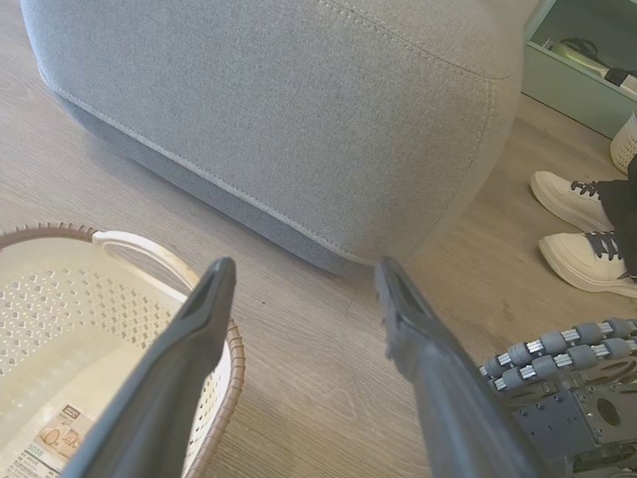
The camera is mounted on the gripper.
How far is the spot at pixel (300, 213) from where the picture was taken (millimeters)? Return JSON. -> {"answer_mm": 397}
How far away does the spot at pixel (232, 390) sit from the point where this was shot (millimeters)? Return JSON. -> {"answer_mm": 251}
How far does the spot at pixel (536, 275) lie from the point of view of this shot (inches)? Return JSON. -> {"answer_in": 27.6}
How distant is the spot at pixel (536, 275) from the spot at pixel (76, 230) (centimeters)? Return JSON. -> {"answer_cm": 75.3}
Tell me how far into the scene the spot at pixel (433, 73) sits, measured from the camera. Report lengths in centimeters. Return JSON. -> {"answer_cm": 28.2}
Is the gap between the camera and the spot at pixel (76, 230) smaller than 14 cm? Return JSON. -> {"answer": false}
